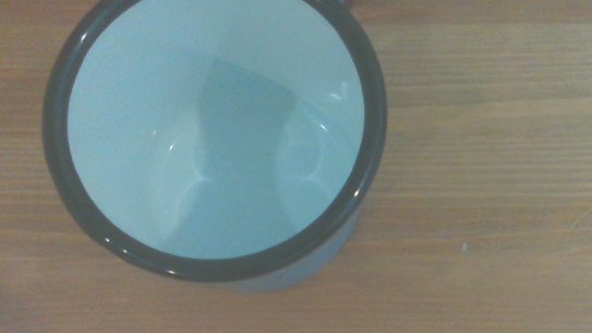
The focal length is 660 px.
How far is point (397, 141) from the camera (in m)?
0.255
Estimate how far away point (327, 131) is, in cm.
25.4
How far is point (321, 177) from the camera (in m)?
0.251
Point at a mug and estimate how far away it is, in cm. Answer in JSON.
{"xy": [216, 105], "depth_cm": 25.5}
